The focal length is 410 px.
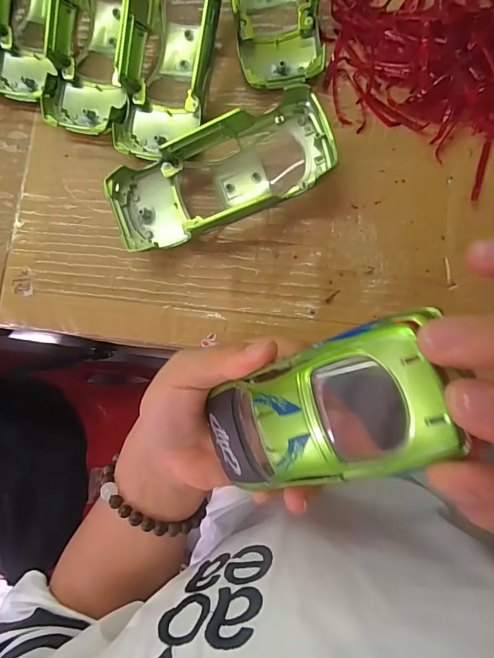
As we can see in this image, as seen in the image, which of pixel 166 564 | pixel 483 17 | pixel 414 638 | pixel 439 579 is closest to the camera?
pixel 414 638

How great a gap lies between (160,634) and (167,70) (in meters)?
0.321

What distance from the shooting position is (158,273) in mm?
263

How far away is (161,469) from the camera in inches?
9.10

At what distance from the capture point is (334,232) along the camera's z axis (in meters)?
0.249

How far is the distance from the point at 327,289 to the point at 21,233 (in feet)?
0.685

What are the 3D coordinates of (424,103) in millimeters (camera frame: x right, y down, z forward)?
(106, -135, 243)

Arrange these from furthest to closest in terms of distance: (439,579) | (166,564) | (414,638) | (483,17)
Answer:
(166,564) > (483,17) > (439,579) > (414,638)

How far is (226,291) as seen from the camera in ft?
0.830

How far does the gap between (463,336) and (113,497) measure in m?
0.225

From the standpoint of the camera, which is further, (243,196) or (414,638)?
(243,196)

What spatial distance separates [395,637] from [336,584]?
0.102 ft

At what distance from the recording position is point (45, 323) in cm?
26.8

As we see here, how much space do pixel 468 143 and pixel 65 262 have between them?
26.0 centimetres

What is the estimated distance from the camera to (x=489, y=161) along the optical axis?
23.9 centimetres

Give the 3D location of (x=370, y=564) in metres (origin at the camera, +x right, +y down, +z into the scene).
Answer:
(0.062, 0.119, 0.205)

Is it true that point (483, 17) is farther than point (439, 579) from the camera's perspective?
Yes

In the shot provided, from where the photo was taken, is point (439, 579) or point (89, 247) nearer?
point (439, 579)

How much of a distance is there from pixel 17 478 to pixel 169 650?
0.451m

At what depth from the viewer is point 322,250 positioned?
0.813 ft

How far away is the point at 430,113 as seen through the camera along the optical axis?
0.794ft

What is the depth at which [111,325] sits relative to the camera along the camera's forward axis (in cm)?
26.3

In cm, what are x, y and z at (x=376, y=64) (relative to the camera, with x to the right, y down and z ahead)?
(8.0, -16.3, 25.1)
